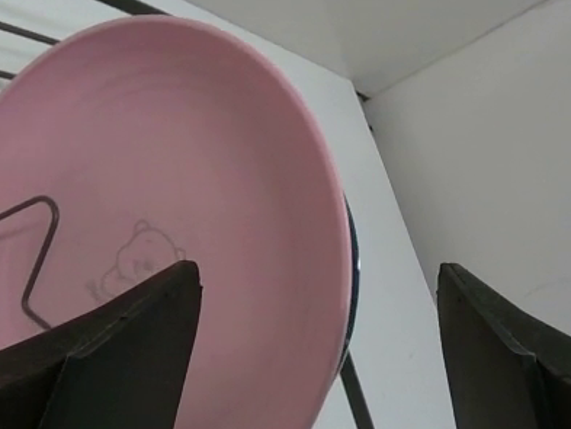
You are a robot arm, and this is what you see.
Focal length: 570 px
### Which of these two is further from the camera: pixel (436, 361), pixel (451, 245)?
Pixel (451, 245)

### Which of these two is further from the camera: pixel (349, 425), pixel (570, 268)?
Pixel (570, 268)

### what is distance of pixel (529, 182) to the camera
72.9 cm

### Please report the distance between the lens and pixel (519, 247).
73.1 cm

### Say the depth of pixel (377, 162).
75.6 cm

